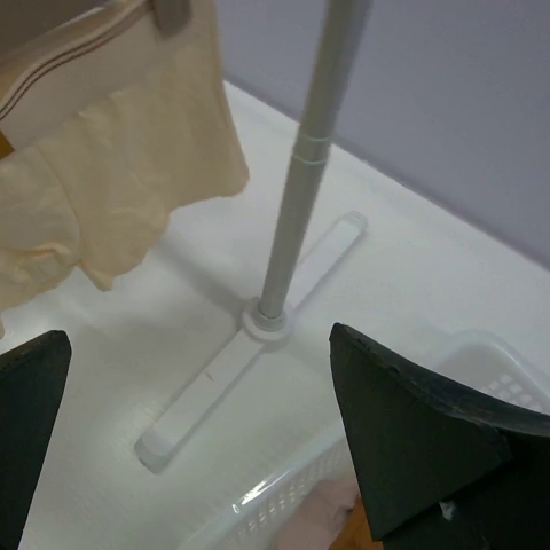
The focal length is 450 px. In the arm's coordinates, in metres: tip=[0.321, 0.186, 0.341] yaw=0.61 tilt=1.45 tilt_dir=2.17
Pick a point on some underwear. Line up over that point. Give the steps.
Underwear: at (18, 229)
Going straight down, the gripper lands at: (186, 487)
Error right in the picture ≈ -0.120 m
Error up in the picture ≈ 0.132 m
Picture right, in the arm's axes = (cos(yaw), sin(yaw)) = (cos(0.61), sin(0.61)) = (0.820, 0.573)
Picture up, in the arm's axes = (-sin(yaw), cos(yaw)) = (-0.573, 0.820)
Move = error right × picture right + error up × picture up = -0.120 × (0.820, 0.573) + 0.132 × (-0.573, 0.820) = (-0.174, 0.039) m
Goal = tip + move = (0.321, 0.186) + (-0.174, 0.039) = (0.147, 0.225) m
Distance to move = √((-0.174)² + 0.039²) = 0.178 m
Lined up before moving (within 0.02 m)? 0.178 ≥ 0.02, so no
